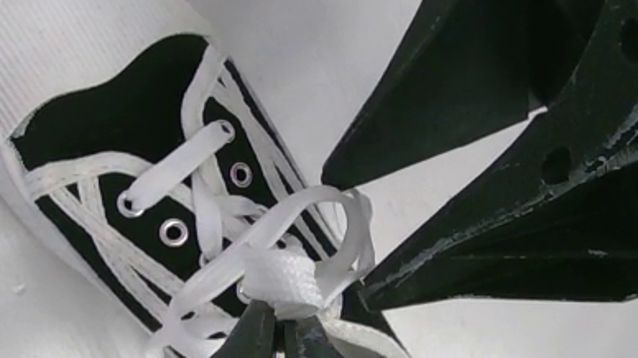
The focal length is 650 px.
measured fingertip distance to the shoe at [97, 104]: 4 inches
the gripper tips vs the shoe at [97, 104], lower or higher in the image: lower
